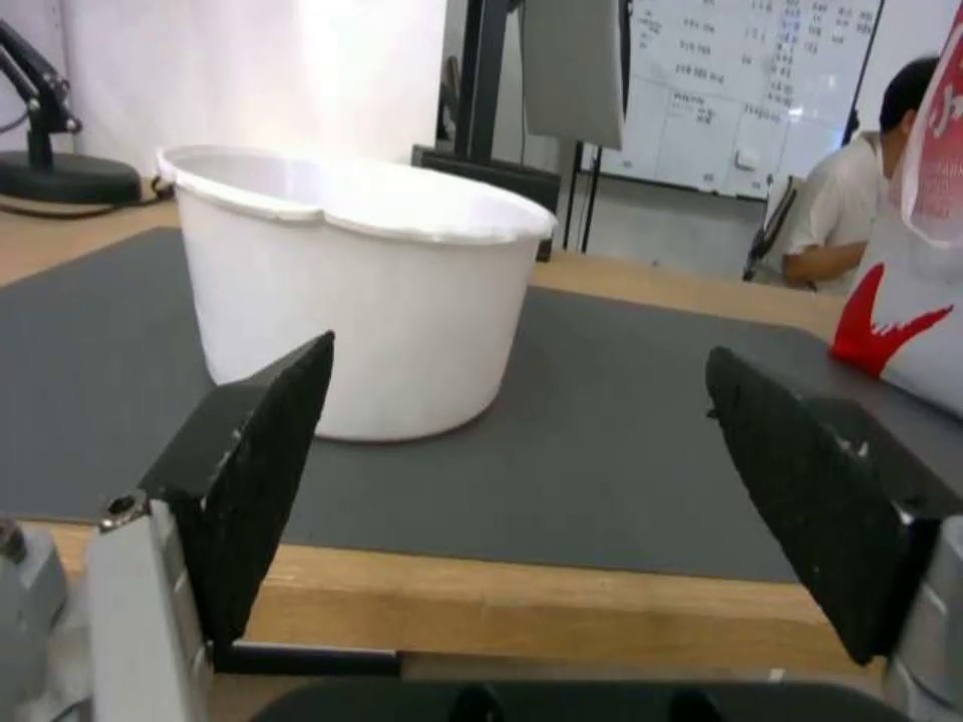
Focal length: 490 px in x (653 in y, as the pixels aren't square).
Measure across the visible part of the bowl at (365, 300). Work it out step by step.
Real span: about 18.0 cm
Edges: (190, 277), (519, 321)
Apparent span = sqrt((519 - 190)^2 + (321 - 277)^2) = 332 px
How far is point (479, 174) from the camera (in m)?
0.661
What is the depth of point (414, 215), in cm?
39.8
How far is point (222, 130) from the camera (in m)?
0.756
